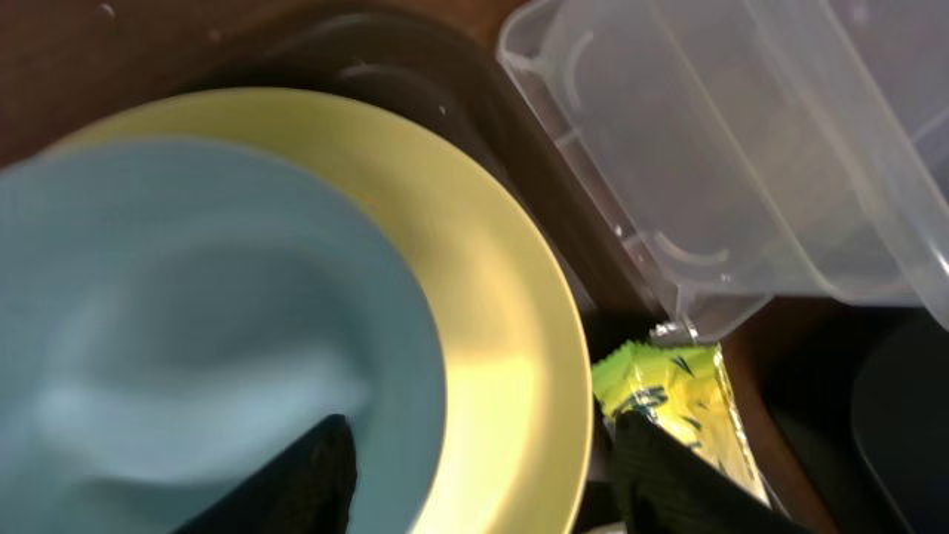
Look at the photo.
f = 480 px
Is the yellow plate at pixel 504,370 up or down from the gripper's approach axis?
Down
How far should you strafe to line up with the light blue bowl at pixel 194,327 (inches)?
Left by 3.3 in
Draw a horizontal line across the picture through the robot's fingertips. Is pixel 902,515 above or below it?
Below
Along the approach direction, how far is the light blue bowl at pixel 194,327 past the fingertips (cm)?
4.9 cm
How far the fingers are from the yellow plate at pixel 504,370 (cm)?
6.4 cm
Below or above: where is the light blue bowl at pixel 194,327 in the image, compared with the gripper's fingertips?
Above
